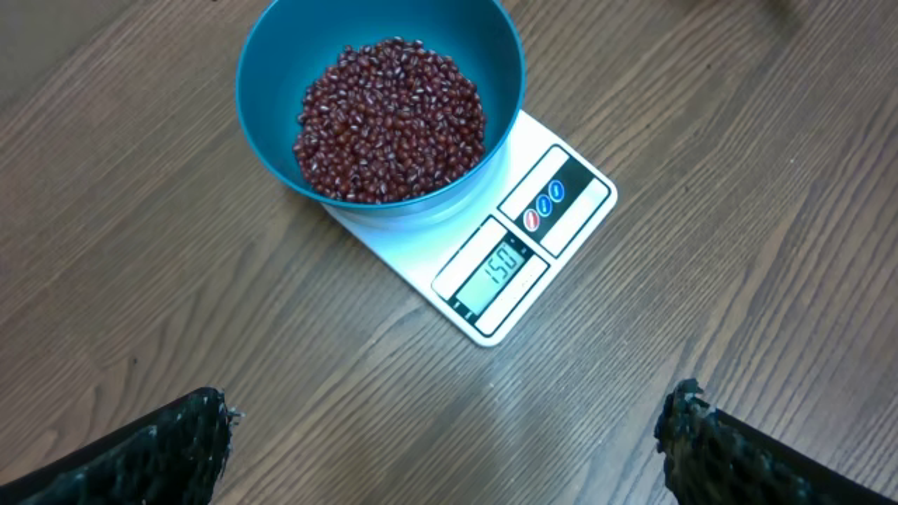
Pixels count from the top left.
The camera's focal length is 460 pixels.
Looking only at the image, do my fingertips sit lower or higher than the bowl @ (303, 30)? lower
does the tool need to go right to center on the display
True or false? true
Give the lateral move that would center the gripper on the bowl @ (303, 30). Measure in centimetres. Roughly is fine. 10 cm left
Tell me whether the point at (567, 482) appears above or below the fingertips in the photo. below
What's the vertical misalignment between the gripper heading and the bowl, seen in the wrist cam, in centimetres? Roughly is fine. 7 cm up
